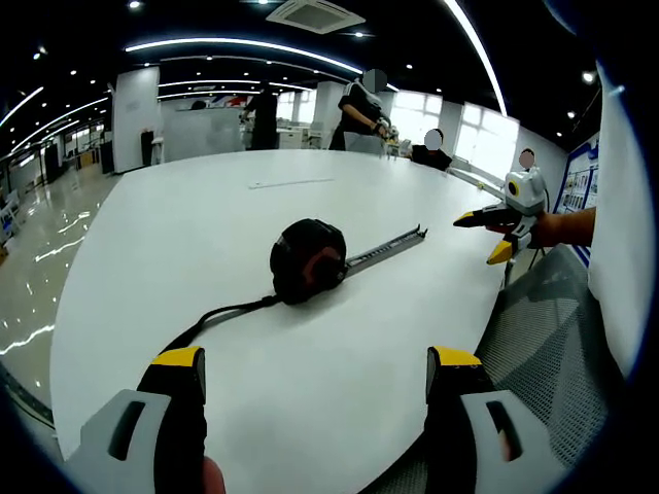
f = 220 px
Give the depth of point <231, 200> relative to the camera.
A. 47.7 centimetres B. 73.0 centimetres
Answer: A. 47.7 centimetres
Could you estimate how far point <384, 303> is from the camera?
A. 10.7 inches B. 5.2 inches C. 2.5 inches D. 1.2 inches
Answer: A. 10.7 inches
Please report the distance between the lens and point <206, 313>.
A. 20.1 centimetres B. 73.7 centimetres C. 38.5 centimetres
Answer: A. 20.1 centimetres
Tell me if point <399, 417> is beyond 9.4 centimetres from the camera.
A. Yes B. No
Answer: A. Yes
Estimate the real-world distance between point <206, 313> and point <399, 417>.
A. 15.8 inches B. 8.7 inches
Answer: B. 8.7 inches
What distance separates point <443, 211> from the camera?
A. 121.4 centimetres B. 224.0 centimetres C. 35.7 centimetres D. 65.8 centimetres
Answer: D. 65.8 centimetres
